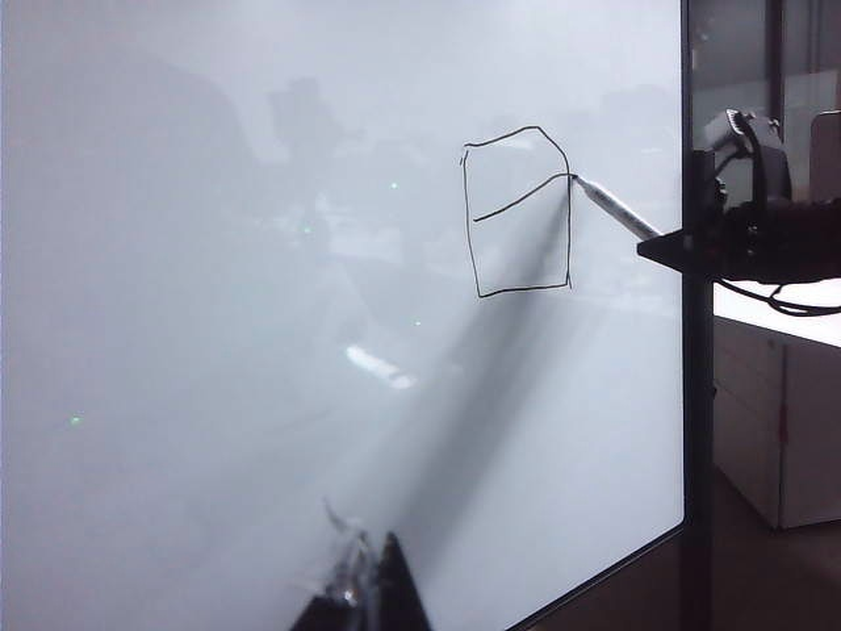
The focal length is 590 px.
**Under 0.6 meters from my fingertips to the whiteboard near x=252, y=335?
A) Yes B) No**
A) Yes

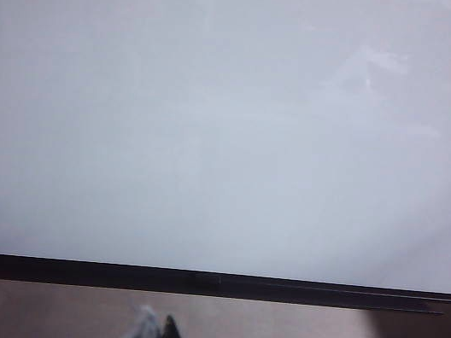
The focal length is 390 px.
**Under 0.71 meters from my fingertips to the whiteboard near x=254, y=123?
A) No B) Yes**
B) Yes

